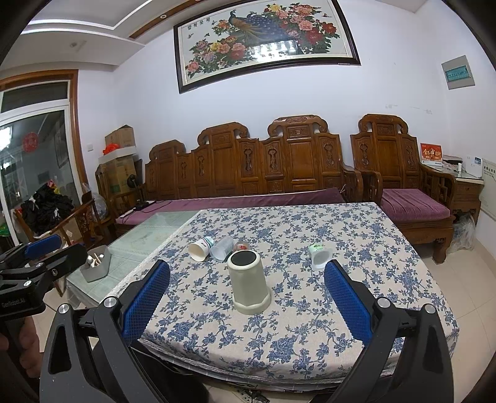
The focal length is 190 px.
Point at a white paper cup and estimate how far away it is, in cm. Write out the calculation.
Pixel: (198, 249)
Opposite edges: (190, 255), (214, 243)
Size in pixels = √((214 − 190)² + (255 − 243)²) = 27 px
Real size ≈ 9.5 cm
Distance = focal length × real size / size in pixels = 190 × 9.5 / 27 = 66.9 cm
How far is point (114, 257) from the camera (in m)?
0.71
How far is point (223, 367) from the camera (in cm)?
30.4
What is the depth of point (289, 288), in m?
0.45
